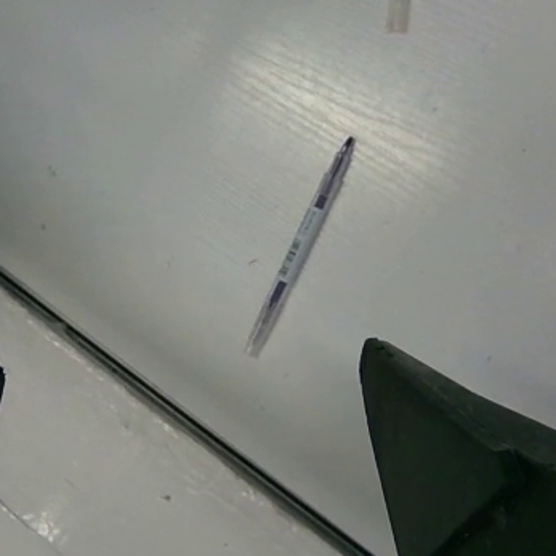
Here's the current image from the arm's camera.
For the fingertips to be even with the silver pen, the arm must advance 17.4 centimetres.
The off-center distance of the silver pen from the gripper centerline is 6.4 centimetres to the right.
